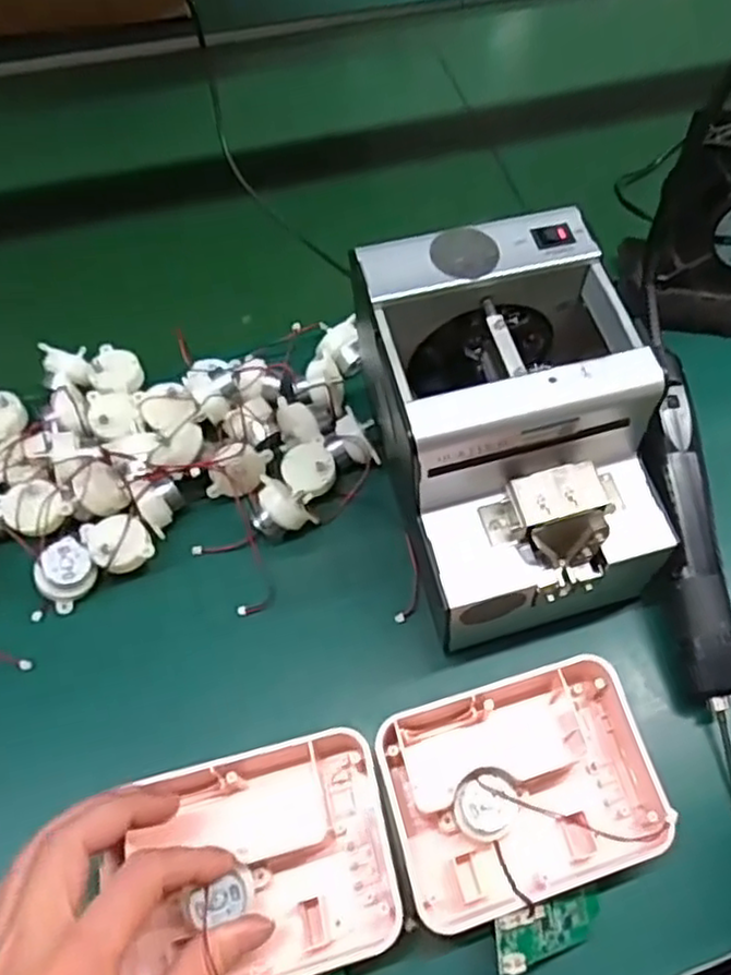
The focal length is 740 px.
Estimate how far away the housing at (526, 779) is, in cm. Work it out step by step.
Edge pixels: (398, 836), (643, 742)
Real span ≈ 13.4 cm
Apparent span = √((643 − 398)² + (836 − 742)²) = 262 px
Distance from the camera = focal length × real span ÷ apparent span = 740 × 13.4 ÷ 262 = 37.8 cm
